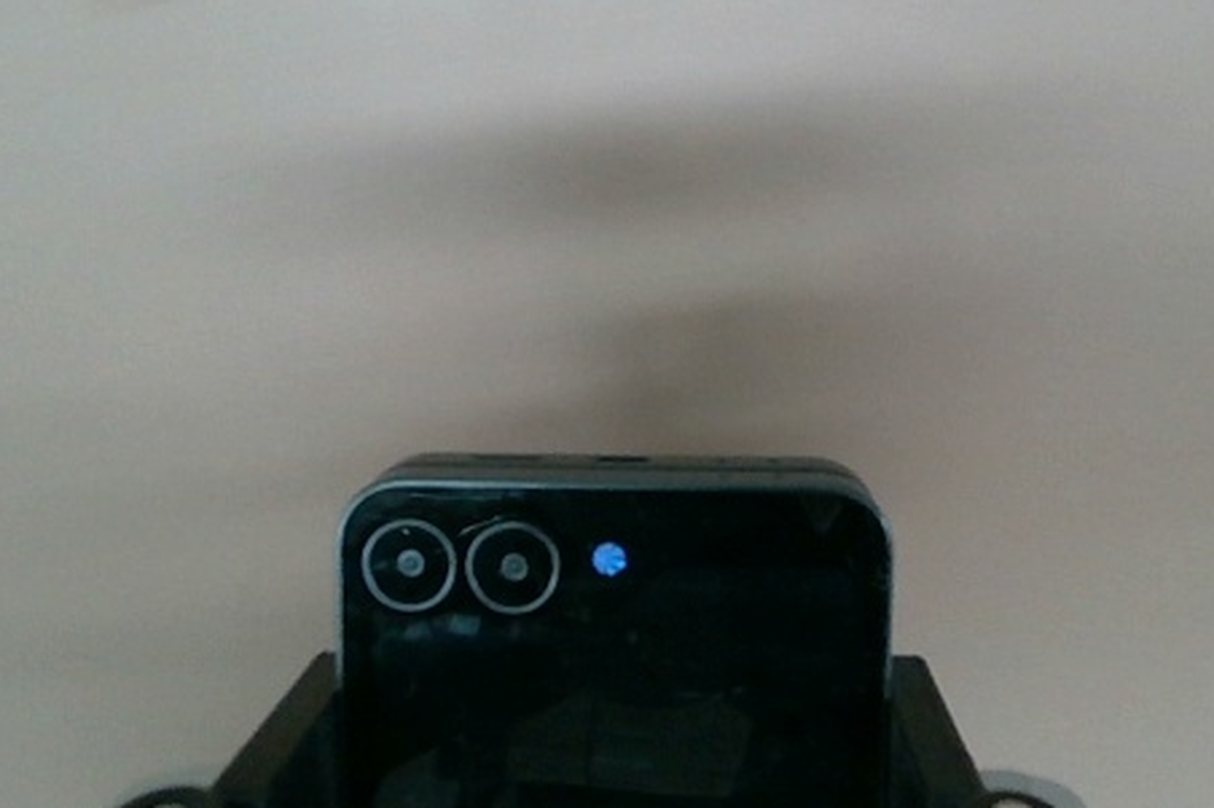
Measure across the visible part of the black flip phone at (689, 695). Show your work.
True size ~ 7.3 cm
Edges: (342, 695), (884, 695)
Apparent size = 884 - 342 = 542 px
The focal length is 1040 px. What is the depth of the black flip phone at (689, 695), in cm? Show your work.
Depth = focal length * true size / apparent size = 1040 * 7.3 / 542 = 14.0 cm
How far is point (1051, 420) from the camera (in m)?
0.325
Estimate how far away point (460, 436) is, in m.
0.318
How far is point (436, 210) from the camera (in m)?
0.297
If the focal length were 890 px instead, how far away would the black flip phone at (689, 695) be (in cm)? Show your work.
Depth = focal length * true size / apparent size = 890 * 7.3 / 542 = 12.0 cm
